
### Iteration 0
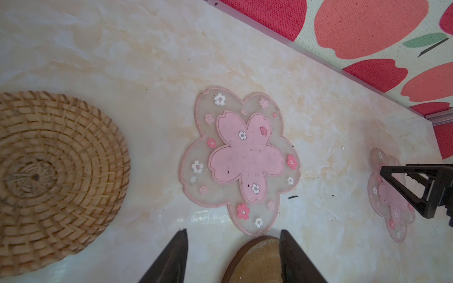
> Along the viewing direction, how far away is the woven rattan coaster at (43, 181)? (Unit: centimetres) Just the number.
12.5
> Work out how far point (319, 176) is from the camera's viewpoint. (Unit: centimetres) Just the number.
25.0
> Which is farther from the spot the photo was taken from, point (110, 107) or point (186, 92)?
point (186, 92)
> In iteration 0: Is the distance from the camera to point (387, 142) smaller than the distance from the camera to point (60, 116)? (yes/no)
No
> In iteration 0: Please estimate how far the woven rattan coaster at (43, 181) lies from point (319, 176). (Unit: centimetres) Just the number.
28.3

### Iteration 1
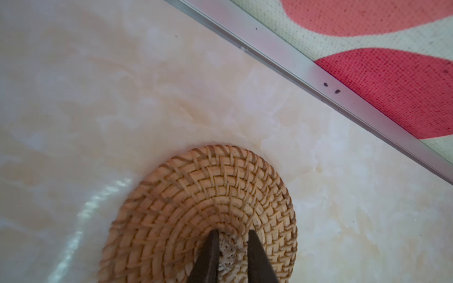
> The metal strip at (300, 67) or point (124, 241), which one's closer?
point (124, 241)
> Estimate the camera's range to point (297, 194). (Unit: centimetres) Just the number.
12.5

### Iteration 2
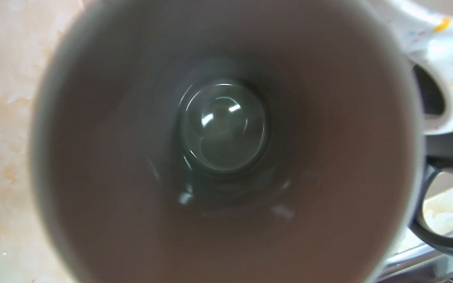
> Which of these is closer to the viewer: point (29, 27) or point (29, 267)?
point (29, 27)
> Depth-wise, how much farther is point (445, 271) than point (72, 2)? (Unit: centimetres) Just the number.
3.8
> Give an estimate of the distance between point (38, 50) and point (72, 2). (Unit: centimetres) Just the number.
4.3
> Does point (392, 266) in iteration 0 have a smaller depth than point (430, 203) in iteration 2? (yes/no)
No
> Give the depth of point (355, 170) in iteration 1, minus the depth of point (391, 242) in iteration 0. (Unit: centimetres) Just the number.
-15.0
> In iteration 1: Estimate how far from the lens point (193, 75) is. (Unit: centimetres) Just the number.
10.2
